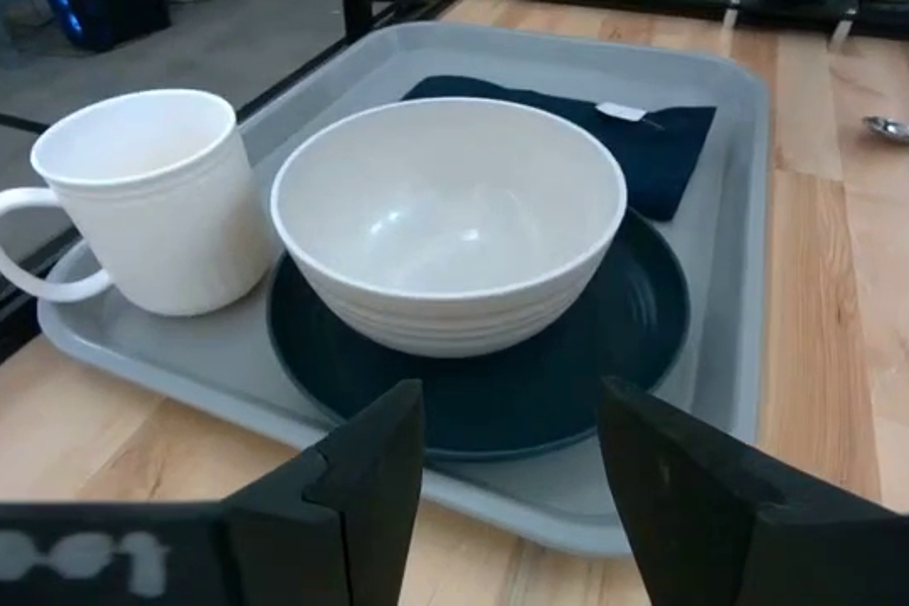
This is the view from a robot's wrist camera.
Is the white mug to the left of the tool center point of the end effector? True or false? true
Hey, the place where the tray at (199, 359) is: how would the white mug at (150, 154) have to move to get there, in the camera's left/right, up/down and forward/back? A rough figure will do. 2 cm to the right, 10 cm down and 0 cm forward
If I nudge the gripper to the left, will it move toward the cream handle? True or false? true
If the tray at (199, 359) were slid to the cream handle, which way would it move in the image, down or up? up
